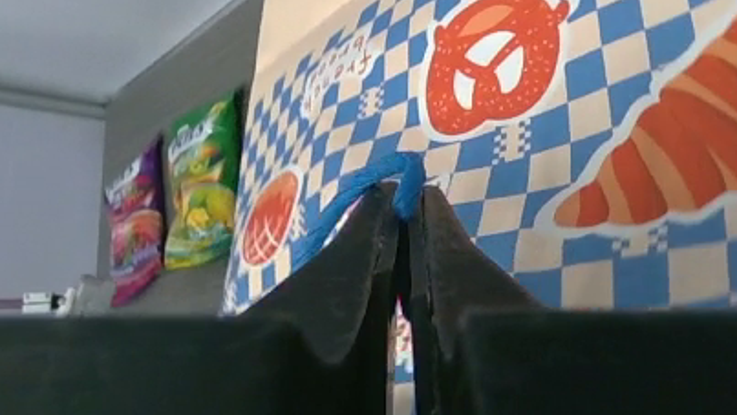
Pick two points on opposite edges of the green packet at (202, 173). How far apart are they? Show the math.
True span ≈ 15.1 cm
Edge pixels: (201, 262), (204, 109)
Span in pixels = √((204 − 201)² + (262 − 109)²) = 153 px
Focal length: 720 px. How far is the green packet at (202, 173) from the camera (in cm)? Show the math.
Distance from the camera = focal length × true span / span in pixels = 720 × 15.1 / 153 = 71.1 cm
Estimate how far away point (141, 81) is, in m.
0.93
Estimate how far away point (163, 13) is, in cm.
80.5
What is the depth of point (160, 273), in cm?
78.5
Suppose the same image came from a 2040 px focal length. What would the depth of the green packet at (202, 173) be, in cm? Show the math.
Distance from the camera = focal length × true span / span in pixels = 2040 × 15.1 / 153 = 201.3 cm
